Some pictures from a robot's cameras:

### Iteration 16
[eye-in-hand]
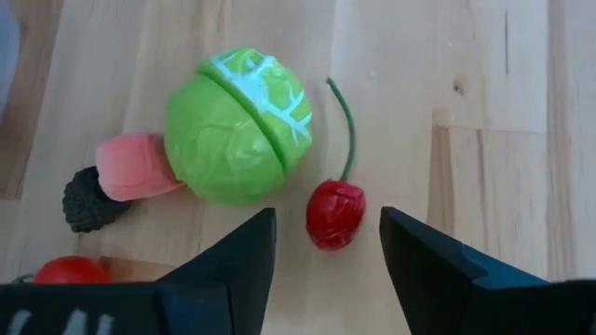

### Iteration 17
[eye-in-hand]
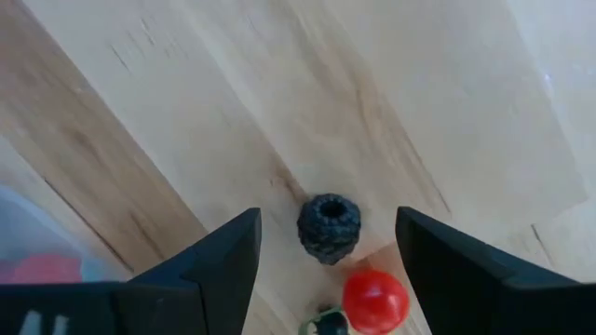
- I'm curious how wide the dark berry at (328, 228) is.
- Roughly 2.2 centimeters
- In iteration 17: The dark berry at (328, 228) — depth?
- Roughly 10.8 centimeters
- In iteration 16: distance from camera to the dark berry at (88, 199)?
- Roughly 11.4 centimeters
